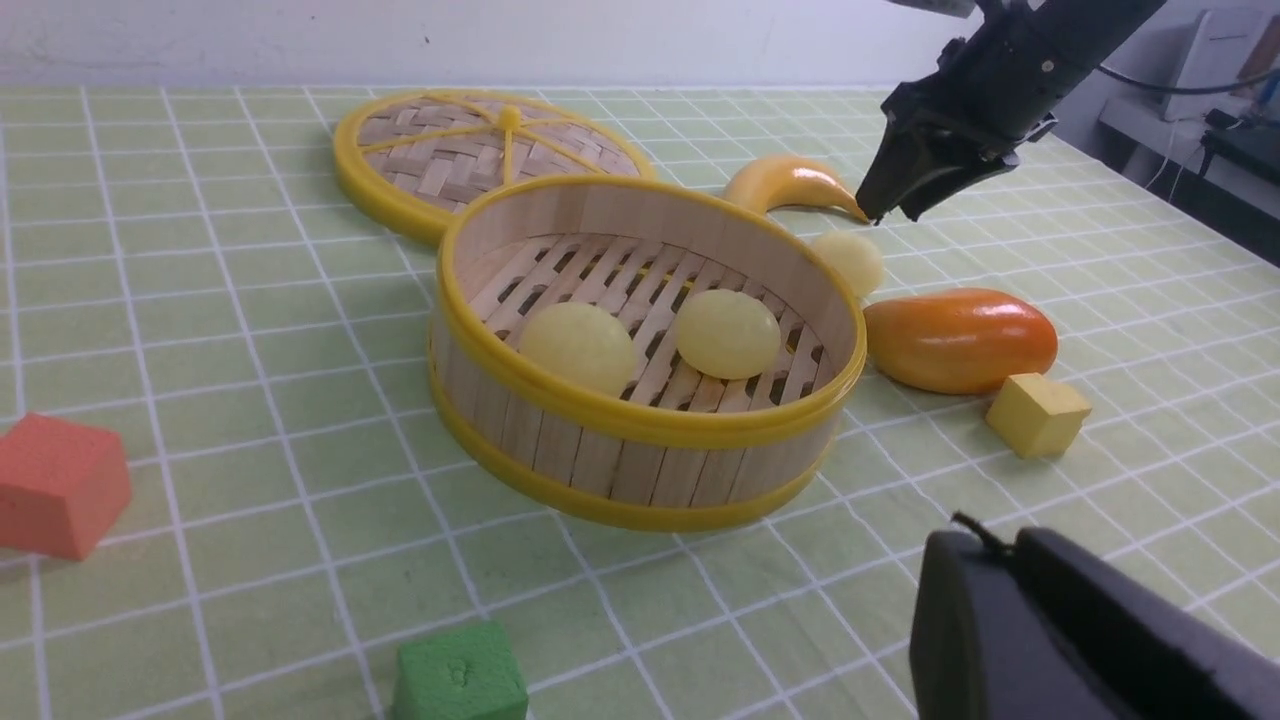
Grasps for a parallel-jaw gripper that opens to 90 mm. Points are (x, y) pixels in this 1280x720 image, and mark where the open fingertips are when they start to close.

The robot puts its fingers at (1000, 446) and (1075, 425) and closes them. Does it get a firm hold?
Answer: Yes

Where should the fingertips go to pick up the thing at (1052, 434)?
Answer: [[987, 392], [1074, 465]]

